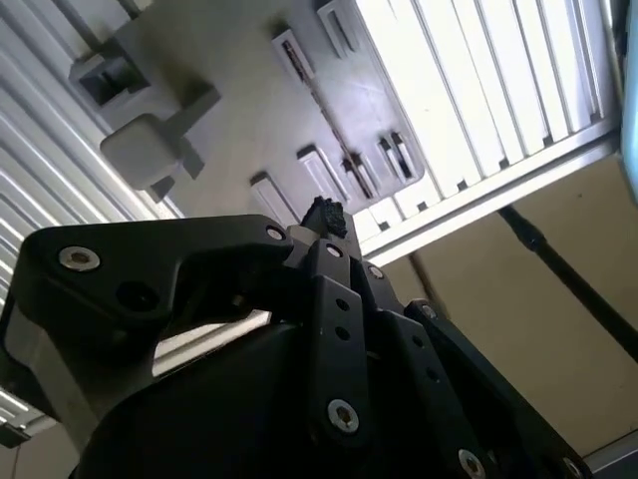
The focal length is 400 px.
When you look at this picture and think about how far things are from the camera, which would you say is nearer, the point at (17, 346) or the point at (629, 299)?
the point at (17, 346)

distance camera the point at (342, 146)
approx. 327mm

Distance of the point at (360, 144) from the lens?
approx. 327mm

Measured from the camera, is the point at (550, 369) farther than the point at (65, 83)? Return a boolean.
true

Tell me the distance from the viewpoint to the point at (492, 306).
approx. 1414mm

